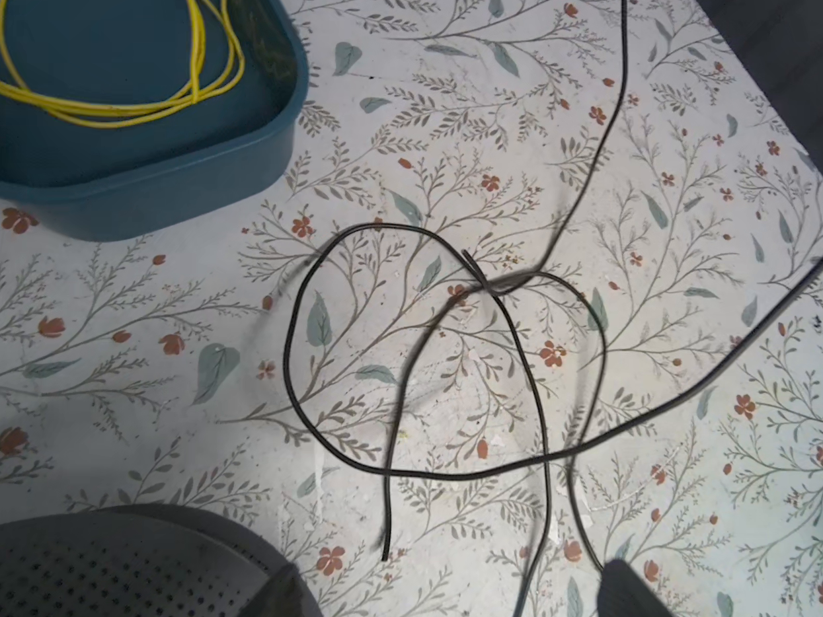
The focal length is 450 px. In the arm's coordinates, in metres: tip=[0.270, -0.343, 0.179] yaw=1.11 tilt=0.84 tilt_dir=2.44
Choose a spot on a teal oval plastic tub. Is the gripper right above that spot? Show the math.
Teal oval plastic tub: pixel (95, 16)
Where the gripper would land: (366, 536)
Error right in the image ≈ -0.183 m
Error up in the image ≈ 0.280 m
Image right, in the arm's axes = (cos(yaw), sin(yaw)) = (cos(1.11), sin(1.11)) = (0.445, 0.896)
Image up, in the arm's axes = (-sin(yaw), cos(yaw)) = (-0.896, 0.445)
Move = error right * image right + error up * image up = -0.183 * (0.445, 0.896) + 0.280 * (-0.896, 0.445) = (-0.332, -0.039) m
New position = tip + move = (0.270, -0.343) + (-0.332, -0.039) = (-0.062, -0.382) m
Distance to move = sqrt((-0.332)^2 + (-0.039)^2) = 0.334 m
Lined up (within 0.02 m)? 0.334 >= 0.02, so no
